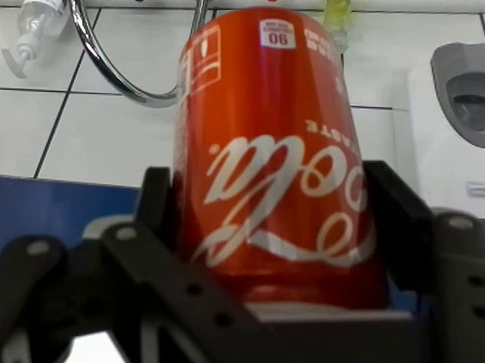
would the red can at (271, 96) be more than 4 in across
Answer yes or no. no
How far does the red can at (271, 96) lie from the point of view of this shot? Roughly 0.148 m.
